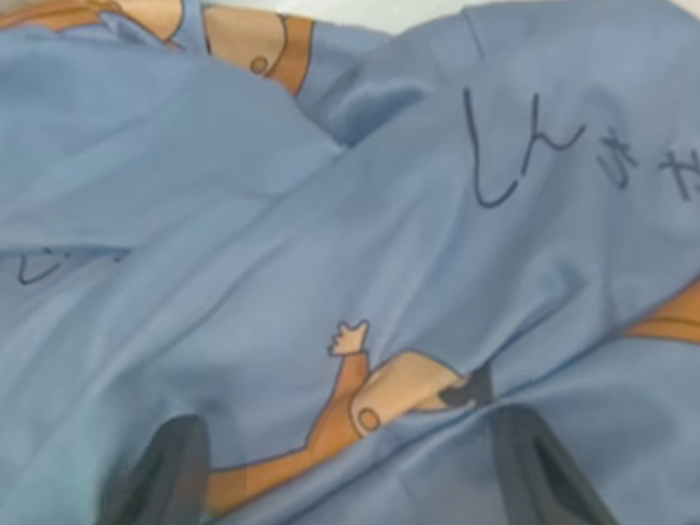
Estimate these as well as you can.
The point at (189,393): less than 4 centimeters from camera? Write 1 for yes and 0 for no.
0
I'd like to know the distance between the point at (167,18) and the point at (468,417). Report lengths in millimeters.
approximately 68 millimeters
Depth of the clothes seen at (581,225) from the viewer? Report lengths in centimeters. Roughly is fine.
approximately 9 centimeters
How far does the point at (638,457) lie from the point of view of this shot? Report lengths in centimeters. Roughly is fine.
approximately 8 centimeters
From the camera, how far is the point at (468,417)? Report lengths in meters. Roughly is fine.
approximately 0.08 meters
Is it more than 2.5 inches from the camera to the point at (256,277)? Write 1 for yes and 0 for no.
1
